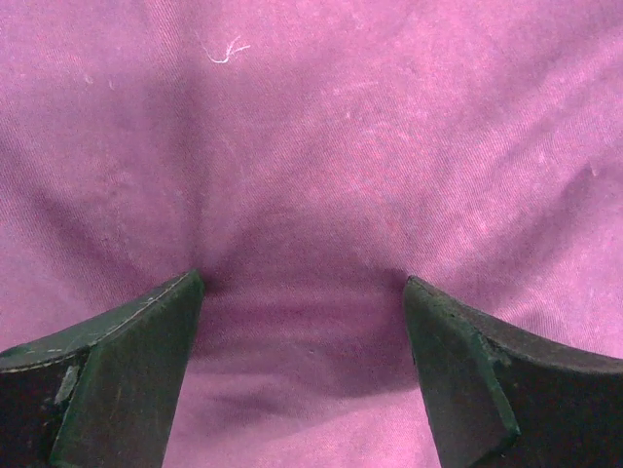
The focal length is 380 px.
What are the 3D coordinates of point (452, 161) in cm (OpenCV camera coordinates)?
(5.2, -2.6, 13.3)

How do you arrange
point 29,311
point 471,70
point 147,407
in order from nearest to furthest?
point 147,407 < point 471,70 < point 29,311

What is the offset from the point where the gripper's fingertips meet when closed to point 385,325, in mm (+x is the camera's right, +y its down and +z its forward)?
(34, 16, 1)

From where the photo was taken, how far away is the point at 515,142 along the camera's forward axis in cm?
13.1

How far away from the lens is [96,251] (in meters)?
0.142

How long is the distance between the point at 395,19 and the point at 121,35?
0.296ft

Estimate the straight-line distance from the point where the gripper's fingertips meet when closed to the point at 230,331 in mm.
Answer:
33

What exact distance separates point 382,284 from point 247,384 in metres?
0.070

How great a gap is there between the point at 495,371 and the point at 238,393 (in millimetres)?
112

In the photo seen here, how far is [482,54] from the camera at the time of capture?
0.412 ft

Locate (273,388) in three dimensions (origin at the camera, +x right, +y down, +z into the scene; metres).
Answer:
(-0.013, 0.063, 0.158)

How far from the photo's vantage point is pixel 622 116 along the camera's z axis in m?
0.128

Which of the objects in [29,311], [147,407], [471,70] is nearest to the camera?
[147,407]

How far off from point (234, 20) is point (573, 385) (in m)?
0.130

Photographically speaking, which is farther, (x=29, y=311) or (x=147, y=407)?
(x=29, y=311)

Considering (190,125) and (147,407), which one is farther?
(190,125)

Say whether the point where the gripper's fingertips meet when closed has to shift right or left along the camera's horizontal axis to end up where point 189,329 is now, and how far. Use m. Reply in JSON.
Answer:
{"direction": "left", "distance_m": 0.040}

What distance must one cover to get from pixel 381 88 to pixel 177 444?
16.7cm

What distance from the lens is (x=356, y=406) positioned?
161 millimetres

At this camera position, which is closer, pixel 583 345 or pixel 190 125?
pixel 190 125

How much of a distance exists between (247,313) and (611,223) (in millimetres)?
140

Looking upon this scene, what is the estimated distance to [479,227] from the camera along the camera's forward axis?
0.138 m

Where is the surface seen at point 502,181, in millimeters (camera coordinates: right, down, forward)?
(70, -19, 134)

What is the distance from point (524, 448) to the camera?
0.228 feet

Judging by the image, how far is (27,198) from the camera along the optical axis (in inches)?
5.41

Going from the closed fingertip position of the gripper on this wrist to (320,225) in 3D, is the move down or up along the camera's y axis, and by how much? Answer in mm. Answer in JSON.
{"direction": "up", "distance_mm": 23}

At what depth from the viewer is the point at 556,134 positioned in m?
0.132
